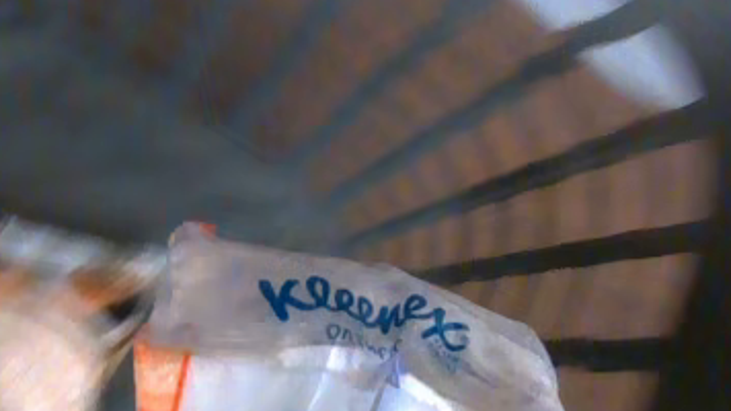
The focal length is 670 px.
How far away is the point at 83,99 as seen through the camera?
32.7cm

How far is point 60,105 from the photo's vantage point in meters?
0.322

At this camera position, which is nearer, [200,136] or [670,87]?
[670,87]

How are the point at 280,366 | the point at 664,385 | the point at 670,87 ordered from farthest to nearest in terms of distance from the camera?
the point at 670,87
the point at 664,385
the point at 280,366

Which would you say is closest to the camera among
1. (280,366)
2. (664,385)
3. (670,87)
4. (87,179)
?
(280,366)

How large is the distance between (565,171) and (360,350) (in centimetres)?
18.6

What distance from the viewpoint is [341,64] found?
0.270 m

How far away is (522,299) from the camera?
23.8cm

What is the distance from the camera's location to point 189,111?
13.57 inches

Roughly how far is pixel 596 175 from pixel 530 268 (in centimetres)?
4.0

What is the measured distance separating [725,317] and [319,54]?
17.1cm

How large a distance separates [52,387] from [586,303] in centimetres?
22.5

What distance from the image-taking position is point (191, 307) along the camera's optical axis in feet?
0.224

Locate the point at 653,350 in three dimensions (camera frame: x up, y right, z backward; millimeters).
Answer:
(-39, 78, -182)

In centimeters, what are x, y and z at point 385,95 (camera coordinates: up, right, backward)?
(4.4, 0.7, -27.4)

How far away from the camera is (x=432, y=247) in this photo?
301mm

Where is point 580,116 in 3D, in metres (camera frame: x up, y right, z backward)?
(0.029, 0.070, -0.225)

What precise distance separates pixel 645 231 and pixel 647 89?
0.042 metres

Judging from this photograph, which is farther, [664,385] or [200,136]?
[200,136]

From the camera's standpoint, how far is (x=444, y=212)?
0.294 meters

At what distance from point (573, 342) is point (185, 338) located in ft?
0.546

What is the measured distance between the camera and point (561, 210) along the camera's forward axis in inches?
9.35

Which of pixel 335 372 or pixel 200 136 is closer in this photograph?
pixel 335 372
